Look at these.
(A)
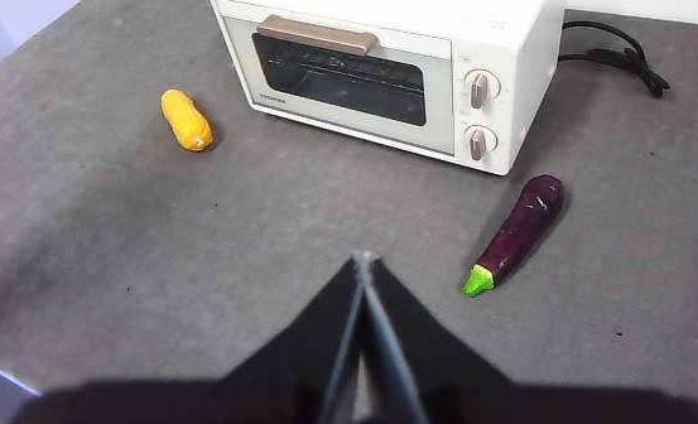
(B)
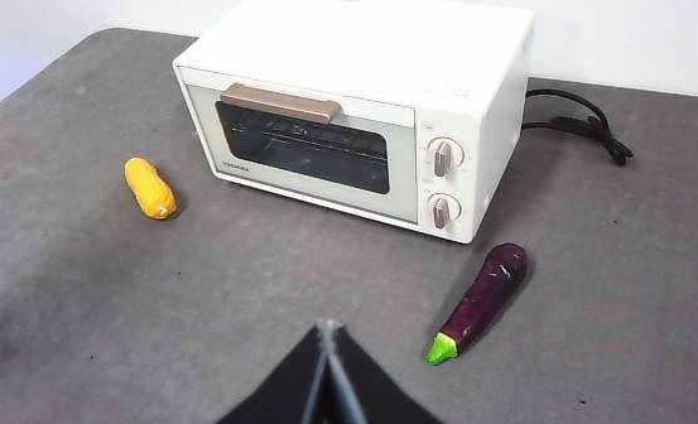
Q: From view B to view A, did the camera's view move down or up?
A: down
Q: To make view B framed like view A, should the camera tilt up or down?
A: down
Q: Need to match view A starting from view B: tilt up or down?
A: down
